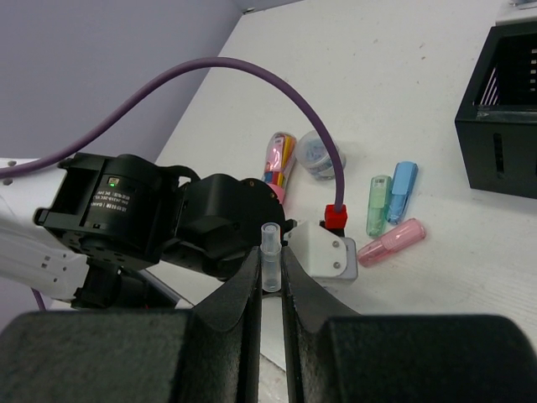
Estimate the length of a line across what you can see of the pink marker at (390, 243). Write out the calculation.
Real size ≈ 2.7 cm
Edges: (385, 232), (395, 253)
Size in pixels = √((395 - 385)² + (253 - 232)²) = 23 px
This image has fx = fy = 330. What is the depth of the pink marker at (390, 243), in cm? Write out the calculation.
Distance from the camera = focal length × real size / size in pixels = 330 × 2.7 / 23 = 38.7 cm
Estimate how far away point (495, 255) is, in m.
0.336
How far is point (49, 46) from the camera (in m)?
0.658
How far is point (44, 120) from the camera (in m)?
0.678
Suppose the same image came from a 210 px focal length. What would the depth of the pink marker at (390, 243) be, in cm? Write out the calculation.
Distance from the camera = focal length × real size / size in pixels = 210 × 2.7 / 23 = 24.7 cm
